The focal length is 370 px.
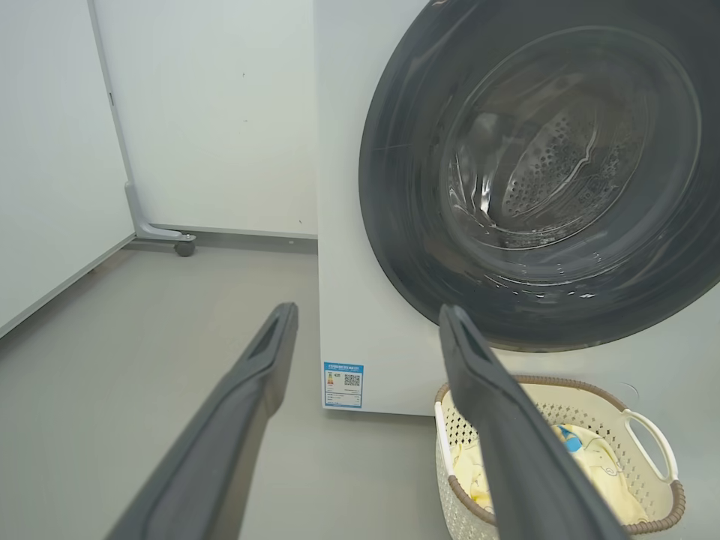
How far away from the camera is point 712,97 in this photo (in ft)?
1.188

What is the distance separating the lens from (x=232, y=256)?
1181 millimetres

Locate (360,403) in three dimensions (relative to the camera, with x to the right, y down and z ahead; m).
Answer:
(0.001, 0.228, 0.636)

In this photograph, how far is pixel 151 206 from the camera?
1127 millimetres

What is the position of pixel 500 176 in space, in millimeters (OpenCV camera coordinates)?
(186, -123, 483)

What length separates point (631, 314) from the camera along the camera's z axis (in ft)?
1.539

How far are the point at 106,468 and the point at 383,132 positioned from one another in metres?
0.642

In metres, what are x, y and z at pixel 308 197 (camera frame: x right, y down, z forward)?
(-0.149, -0.210, 1.074)

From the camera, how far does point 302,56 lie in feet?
2.924

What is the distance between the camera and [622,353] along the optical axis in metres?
0.549

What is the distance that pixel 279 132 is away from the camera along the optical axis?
3.253 ft

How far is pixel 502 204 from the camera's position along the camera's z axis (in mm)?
502

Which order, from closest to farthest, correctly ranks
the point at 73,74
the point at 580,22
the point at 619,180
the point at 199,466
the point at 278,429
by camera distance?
1. the point at 199,466
2. the point at 580,22
3. the point at 619,180
4. the point at 278,429
5. the point at 73,74

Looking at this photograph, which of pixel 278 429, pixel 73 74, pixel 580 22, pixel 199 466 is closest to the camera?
pixel 199 466

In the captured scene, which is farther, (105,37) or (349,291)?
(105,37)

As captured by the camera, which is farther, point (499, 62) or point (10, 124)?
point (10, 124)

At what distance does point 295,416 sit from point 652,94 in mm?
691

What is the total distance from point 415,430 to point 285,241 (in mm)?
763

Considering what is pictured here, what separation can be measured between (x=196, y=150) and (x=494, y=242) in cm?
88.4

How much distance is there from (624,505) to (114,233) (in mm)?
1239

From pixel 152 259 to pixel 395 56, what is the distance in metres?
1.064

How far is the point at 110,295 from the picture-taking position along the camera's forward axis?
0.974m

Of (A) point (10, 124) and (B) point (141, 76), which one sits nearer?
(A) point (10, 124)
